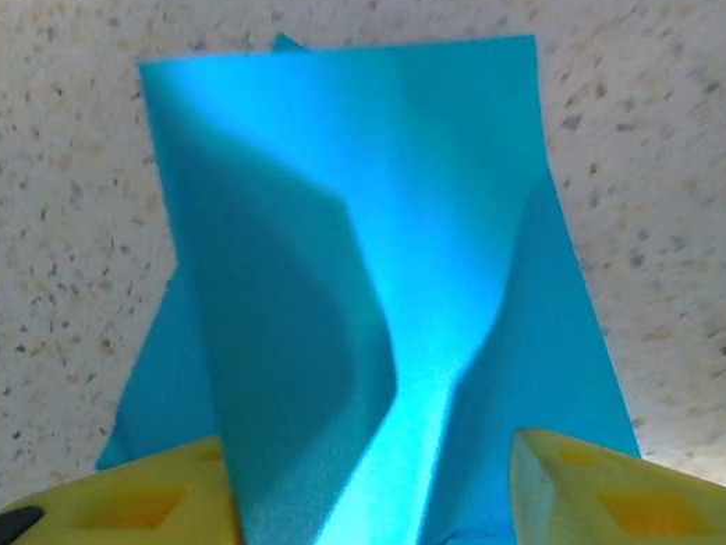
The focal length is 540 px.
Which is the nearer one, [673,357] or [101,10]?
[673,357]

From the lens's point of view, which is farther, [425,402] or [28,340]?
[28,340]

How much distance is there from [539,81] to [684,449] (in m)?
0.089

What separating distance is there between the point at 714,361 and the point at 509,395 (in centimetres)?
4.7

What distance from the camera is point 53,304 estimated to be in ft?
0.457

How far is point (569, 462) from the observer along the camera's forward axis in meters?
0.076

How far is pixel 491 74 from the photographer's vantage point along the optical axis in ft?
0.392

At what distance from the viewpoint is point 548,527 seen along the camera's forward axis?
73 millimetres

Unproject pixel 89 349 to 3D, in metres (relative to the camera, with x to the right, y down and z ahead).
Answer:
(-0.068, 0.019, 0.138)

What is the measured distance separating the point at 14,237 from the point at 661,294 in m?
0.159

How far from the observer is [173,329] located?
0.442 feet

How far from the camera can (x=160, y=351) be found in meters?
0.135

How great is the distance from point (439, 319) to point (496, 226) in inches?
0.97

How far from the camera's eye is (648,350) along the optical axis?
0.390 ft

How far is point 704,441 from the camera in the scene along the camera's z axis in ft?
0.384

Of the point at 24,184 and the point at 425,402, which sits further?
the point at 24,184

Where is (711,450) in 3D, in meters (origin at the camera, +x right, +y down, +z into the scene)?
(0.077, 0.039, 0.117)

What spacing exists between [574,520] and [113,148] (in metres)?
0.131

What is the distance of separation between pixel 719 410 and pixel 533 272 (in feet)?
0.167

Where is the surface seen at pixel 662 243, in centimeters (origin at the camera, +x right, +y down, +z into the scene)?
(6.8, -0.7, 11.9)

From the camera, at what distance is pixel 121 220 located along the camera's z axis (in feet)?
0.451
